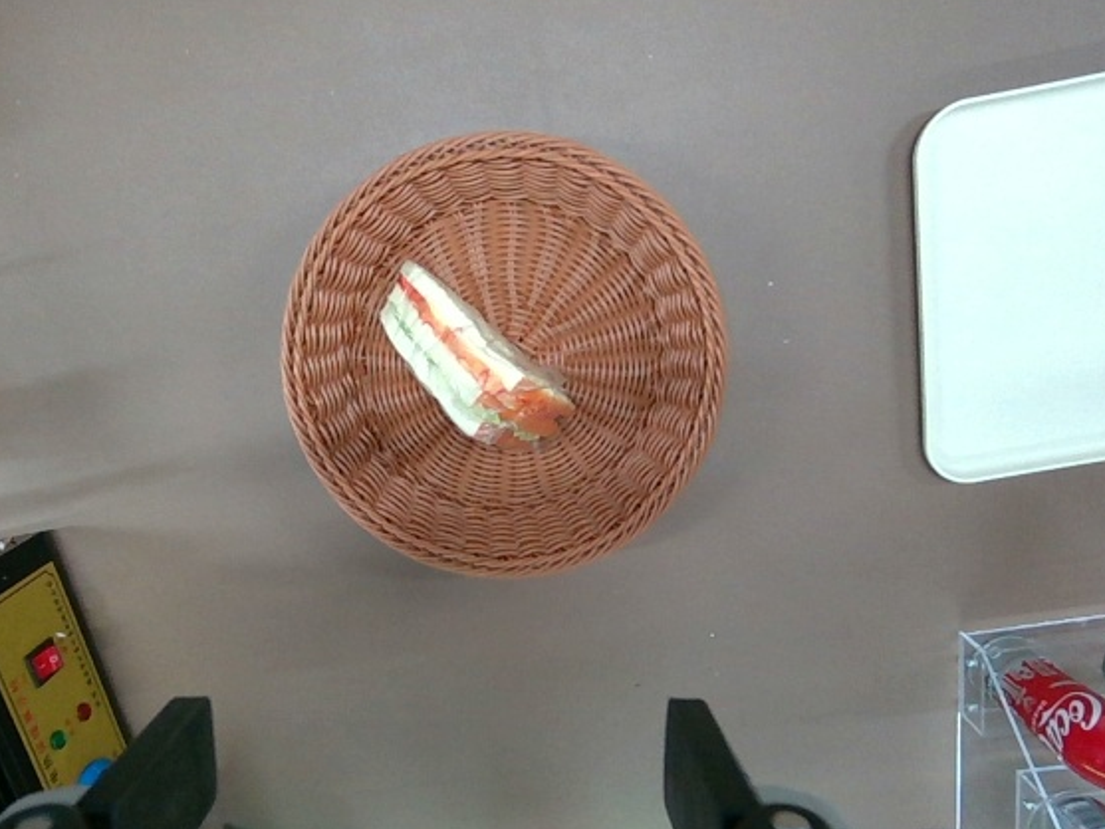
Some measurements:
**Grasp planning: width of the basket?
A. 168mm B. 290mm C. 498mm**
B. 290mm

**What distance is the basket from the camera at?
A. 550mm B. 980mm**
A. 550mm

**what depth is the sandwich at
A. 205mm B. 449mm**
B. 449mm

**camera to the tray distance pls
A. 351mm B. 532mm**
B. 532mm

